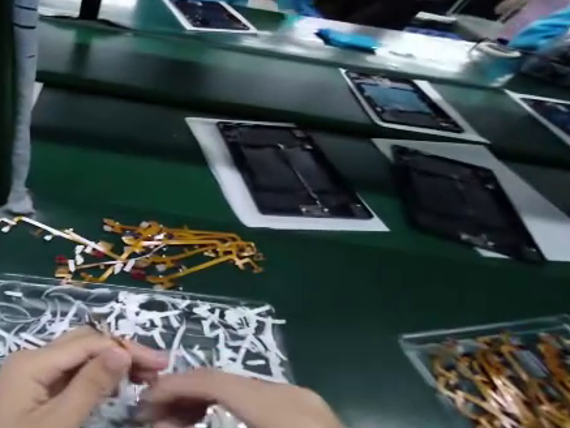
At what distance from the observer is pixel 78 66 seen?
2.770ft

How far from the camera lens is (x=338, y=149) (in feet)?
2.529

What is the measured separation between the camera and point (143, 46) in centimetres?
84.9

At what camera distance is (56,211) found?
0.415 m

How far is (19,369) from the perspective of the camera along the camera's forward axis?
202 mm

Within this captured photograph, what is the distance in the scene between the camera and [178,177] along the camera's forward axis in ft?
1.792

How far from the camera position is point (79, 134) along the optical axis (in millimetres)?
524

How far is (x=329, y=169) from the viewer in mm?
713

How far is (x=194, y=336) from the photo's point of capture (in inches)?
15.82
